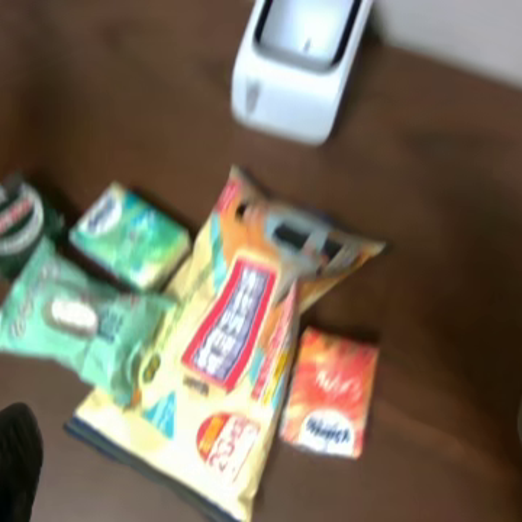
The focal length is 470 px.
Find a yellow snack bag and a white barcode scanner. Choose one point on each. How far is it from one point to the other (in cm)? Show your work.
Yellow snack bag: at (193, 434), depth ≈ 29.2 cm
White barcode scanner: at (303, 34), depth ≈ 37.2 cm
Gap across the image ≈ 29.7 cm
Depth gap = 37.2 - 29.2 = 8.0 cm
Distance = √(gap across the image² + depth gap²) = √(29.7² + 8.0²) = 30.8 cm
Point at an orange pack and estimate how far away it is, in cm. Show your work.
Position in the image: (325, 412)
Edge pixels: (318, 451), (344, 340)
Span in the image = √((344 - 318)² + (451 - 340)²) = 114 px
Real span ≈ 7.4 cm
Depth = focal length · real span / span in the image = 470 · 7.4 / 114 = 30.5 cm
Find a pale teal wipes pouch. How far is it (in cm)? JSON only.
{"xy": [81, 325], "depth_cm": 31.0}
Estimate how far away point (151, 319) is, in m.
0.316
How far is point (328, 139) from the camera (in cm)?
41.6
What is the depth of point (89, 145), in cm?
40.5
